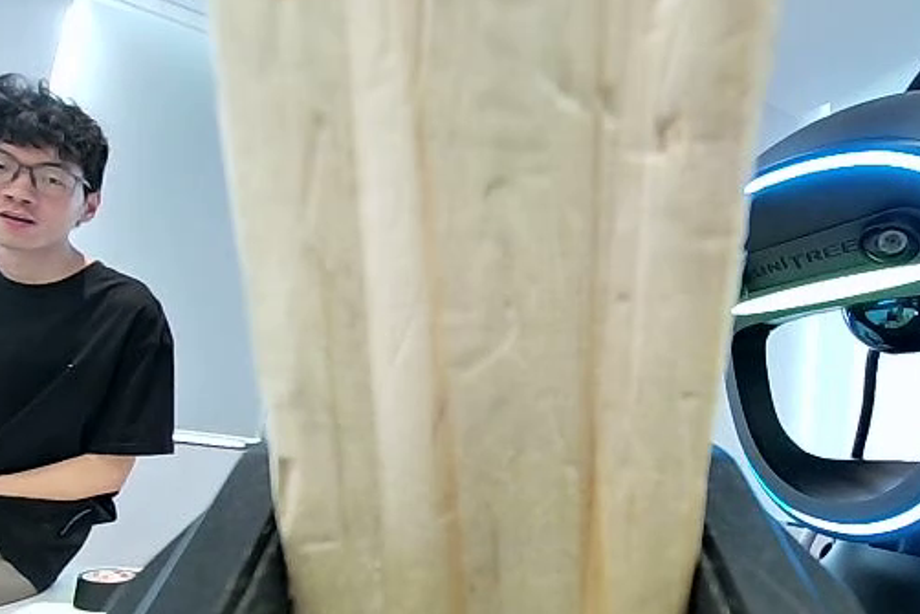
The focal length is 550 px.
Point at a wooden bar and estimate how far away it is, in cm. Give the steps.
Position in the image: (552, 290)
Edge pixels: (255, 335), (724, 335)
Size in the image = 724 - 255 = 469 px
True size: about 4.8 cm
Depth = focal length * true size / size in the image = 550 * 4.8 / 469 = 5.6 cm
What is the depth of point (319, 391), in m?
0.057
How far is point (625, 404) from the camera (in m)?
0.057
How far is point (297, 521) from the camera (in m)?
0.060
